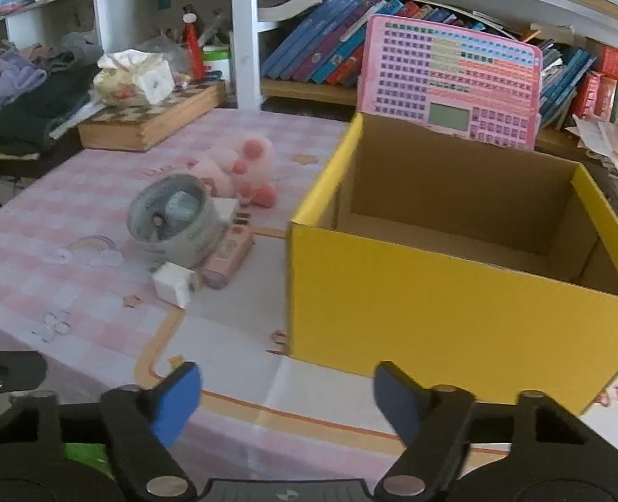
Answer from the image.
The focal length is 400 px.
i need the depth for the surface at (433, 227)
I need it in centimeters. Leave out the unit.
42.6
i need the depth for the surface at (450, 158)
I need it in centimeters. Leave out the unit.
37.7
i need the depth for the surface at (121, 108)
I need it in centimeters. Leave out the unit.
62.6
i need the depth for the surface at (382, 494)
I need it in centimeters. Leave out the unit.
5.3
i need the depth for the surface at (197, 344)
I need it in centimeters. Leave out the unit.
29.5
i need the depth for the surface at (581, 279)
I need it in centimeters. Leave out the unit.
29.6
